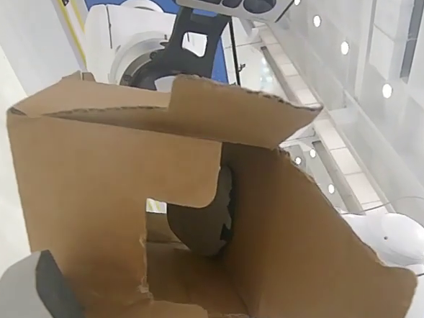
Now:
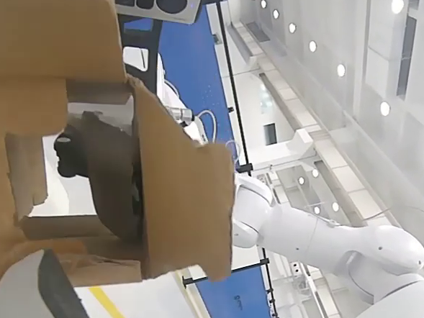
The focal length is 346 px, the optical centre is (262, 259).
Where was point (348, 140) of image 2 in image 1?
[347, 121]
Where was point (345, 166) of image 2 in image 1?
[343, 148]
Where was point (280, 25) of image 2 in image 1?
out of view
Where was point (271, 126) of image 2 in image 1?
hidden
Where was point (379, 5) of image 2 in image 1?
out of view
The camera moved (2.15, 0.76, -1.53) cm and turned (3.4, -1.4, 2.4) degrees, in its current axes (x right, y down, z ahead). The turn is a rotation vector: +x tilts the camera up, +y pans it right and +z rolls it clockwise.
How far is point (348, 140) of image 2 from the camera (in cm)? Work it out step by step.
Match in image 1: (347, 121)
Lens distortion: small
Without the rotation = (347, 121) rotated by (-3.4, 1.4, -2.4) degrees = (349, 140)
Shift in x = 349 − 348 = 1 px, too small to triangulate
Estimated depth ≈ 624.4 cm
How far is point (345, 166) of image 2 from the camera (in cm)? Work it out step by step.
Match in image 1: (343, 148)
Lens distortion: small
Without the rotation = (343, 148) rotated by (-3.4, 1.4, -2.4) degrees = (346, 166)
Shift in x = 346 − 345 = 1 px, too small to triangulate
Estimated depth ≈ 639.4 cm
